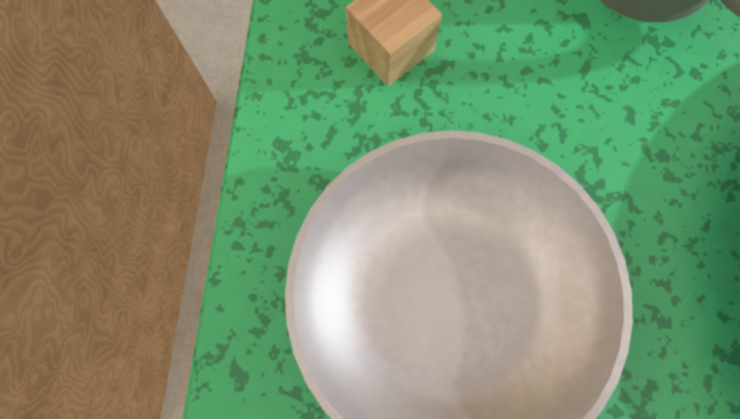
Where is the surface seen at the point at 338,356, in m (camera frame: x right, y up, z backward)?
(-0.012, -0.054, -0.207)

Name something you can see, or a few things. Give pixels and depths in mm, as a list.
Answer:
- bowl [458, 286]: 222 mm

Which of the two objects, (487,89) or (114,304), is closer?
(487,89)

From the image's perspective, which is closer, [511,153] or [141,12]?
[511,153]

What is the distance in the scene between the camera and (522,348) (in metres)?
0.216

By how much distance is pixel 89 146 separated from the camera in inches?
27.81

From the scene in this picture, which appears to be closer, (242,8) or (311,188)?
(311,188)

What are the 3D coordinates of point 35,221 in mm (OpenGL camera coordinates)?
(-363, -13, -611)

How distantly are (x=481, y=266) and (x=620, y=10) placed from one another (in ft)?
0.445

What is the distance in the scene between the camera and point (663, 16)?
0.251 meters

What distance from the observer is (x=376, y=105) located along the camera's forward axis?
0.246 m

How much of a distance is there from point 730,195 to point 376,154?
0.493 feet

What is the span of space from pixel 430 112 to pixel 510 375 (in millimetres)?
113

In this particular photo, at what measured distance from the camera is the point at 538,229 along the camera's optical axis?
222 millimetres

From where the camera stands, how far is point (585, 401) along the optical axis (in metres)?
0.194

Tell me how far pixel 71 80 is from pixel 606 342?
656 millimetres

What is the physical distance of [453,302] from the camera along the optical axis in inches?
8.67

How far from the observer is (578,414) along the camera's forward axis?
0.192m
